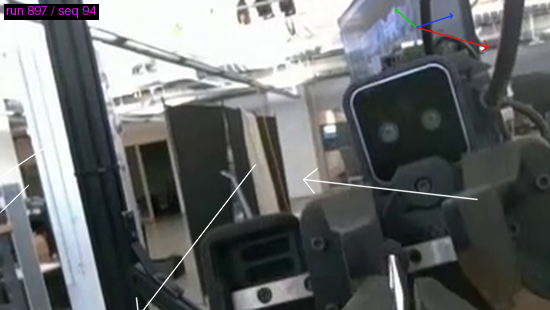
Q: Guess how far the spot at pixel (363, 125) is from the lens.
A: 22 cm
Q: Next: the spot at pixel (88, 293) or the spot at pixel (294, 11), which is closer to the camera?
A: the spot at pixel (88, 293)
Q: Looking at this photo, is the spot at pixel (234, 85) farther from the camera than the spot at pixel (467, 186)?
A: yep
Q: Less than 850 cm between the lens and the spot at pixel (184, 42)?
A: yep
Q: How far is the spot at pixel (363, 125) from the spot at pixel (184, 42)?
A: 485 cm
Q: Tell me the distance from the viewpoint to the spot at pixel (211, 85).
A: 489 cm
